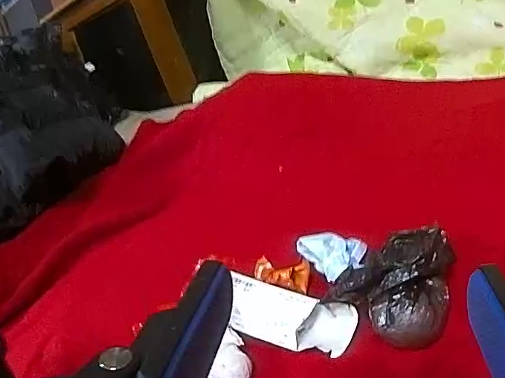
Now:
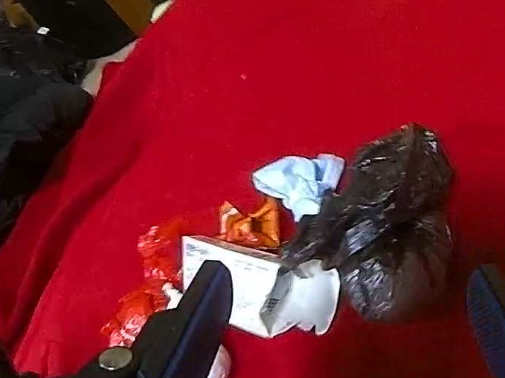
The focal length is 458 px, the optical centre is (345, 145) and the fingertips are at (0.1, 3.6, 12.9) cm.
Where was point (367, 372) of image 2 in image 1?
out of view
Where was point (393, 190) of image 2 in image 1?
[422, 255]
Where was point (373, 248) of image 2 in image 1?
[403, 286]
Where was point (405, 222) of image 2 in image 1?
[424, 276]
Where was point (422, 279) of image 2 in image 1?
[427, 319]
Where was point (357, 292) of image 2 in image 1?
[385, 317]
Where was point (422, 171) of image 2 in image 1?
[440, 249]
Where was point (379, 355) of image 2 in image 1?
[385, 374]
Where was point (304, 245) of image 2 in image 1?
[351, 282]
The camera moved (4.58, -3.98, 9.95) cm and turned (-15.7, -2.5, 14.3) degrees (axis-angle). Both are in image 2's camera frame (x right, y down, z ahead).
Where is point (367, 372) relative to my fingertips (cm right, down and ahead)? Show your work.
Match in image 1: out of view, so can't triangulate
Estimated depth ≈ 19.6 cm
Right of the camera ≈ 1.1 cm
Down from the camera ≈ 10.7 cm
From the fingertips = (right, down, depth) - fingertips = (1.1, 10.7, 19.6) - (0.1, 3.6, 12.9) = (1.0, 7.1, 6.7) cm
Would closing now pinch that exact spot? no
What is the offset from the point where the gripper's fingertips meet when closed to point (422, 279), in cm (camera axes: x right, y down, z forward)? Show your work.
Match in image 1: (427, 319)
Lens distortion: significant, but it mostly cancels in the depth
With the camera's turn undone = (427, 319) rotated by (15.7, 2.5, -14.3) degrees = (466, 162)
Disparity in y = 162 - 279 = -117 px
Pixels from centre = 162 - 145 = 17 px
Depth = (focal length * move down - pixels from centre * move ahead) / disparity = (458 * (-3.98) - 17 * 9.95) / (-117) = (-1822.84 - 169.15) / (-117) = -1991.99 / (-117) = 17.0 cm
Right of the camera ≈ 3.0 cm
Down from the camera ≈ 5.2 cm
From the fingertips = (right, down, depth) - fingertips = (3.0, 5.2, 17.0) - (0.1, 3.6, 12.9) = (2.9, 1.6, 4.1) cm
Would closing now pinch that exact spot? no
